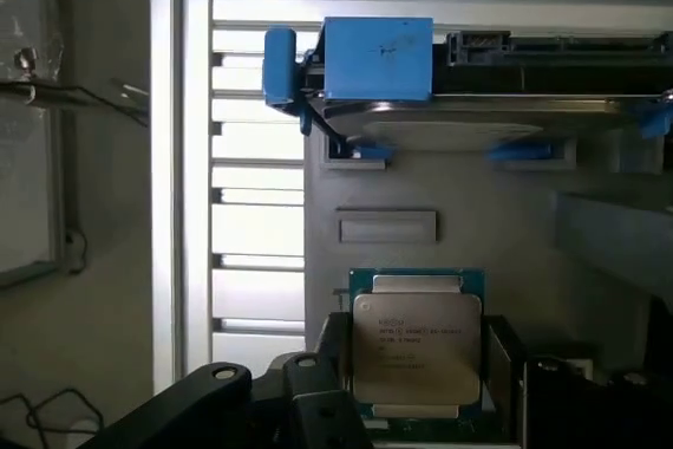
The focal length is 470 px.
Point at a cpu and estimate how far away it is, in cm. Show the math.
Position in the image: (417, 338)
Opposite edges: (416, 269), (416, 417)
Size in pixels = 417 - 269 = 148 px
Physical size ≈ 4.4 cm
Distance from the camera = focal length × physical size / size in pixels = 470 × 4.4 / 148 = 14.0 cm
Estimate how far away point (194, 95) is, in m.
0.27
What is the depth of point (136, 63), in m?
1.07
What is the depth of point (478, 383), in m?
0.14
